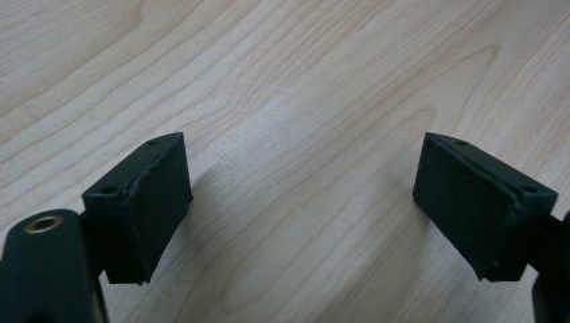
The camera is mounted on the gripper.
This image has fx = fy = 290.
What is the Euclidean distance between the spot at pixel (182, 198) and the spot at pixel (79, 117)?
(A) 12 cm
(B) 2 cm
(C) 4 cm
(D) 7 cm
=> (D) 7 cm
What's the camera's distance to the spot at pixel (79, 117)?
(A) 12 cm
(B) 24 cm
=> (A) 12 cm
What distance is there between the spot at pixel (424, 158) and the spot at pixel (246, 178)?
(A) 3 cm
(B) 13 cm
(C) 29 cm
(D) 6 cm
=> (D) 6 cm
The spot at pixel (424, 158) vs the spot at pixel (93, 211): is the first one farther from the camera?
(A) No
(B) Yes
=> (B) Yes
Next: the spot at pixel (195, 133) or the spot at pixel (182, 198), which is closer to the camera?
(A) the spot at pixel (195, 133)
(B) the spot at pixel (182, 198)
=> (B) the spot at pixel (182, 198)
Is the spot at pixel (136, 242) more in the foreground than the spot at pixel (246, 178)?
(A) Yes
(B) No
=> (A) Yes
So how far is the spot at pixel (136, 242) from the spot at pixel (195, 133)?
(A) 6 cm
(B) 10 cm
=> (A) 6 cm
